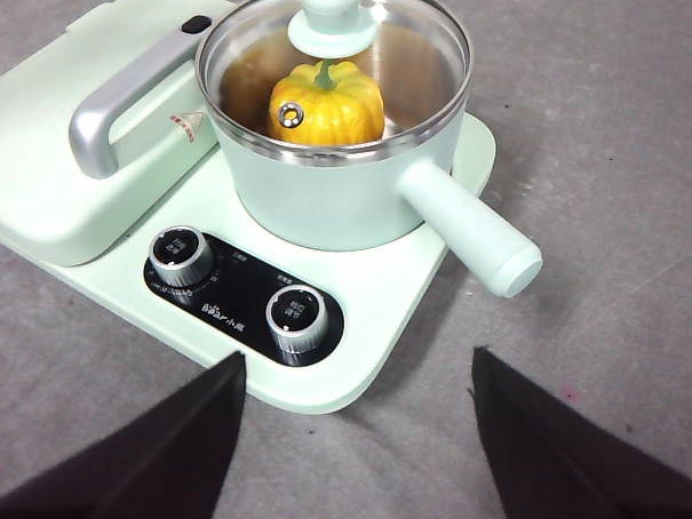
Between the lid and the small steamer, the object the gripper's fingertips would have to travel farther to reach is the lid.
Shifting the small steamer seen at 347,193 onto where the pumpkin seen at 325,105 is means going, along the camera's axes, 15 millimeters left, 62 millimeters up and 53 millimeters forward.
